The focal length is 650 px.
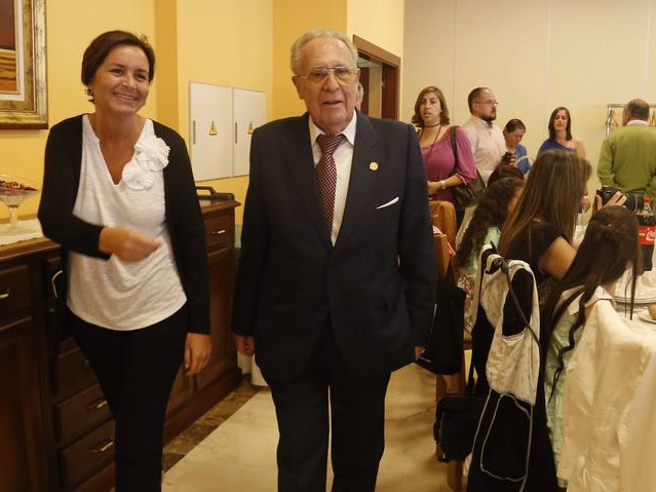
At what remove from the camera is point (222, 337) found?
11.5 ft

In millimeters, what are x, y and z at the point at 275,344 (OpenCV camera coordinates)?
(-146, 279, 1864)

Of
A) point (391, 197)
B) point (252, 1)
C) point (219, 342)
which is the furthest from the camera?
point (252, 1)

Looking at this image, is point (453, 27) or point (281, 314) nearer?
point (281, 314)

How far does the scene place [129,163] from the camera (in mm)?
1826

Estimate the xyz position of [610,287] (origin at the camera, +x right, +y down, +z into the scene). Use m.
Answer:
(0.84, 0.12, 1.90)

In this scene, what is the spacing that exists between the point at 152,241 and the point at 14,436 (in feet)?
3.17

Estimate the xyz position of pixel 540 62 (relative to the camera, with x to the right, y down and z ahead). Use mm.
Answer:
(2355, -2030, 7070)

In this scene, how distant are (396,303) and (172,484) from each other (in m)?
1.38

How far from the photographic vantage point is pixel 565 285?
1904 mm

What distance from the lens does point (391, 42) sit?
587cm

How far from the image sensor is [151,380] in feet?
6.19

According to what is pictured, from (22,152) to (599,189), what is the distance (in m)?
5.31

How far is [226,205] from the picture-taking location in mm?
3315

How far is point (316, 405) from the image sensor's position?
194 centimetres

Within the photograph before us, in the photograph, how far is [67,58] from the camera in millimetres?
2986

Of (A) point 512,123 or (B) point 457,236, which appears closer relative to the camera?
(B) point 457,236

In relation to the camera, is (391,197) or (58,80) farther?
(58,80)

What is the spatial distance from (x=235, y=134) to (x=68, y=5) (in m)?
1.45

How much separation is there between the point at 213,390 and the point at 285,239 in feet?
6.05

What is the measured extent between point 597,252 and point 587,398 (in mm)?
467

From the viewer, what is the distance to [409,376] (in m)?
3.88

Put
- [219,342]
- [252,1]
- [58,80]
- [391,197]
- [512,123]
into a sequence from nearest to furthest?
[391,197], [58,80], [219,342], [252,1], [512,123]
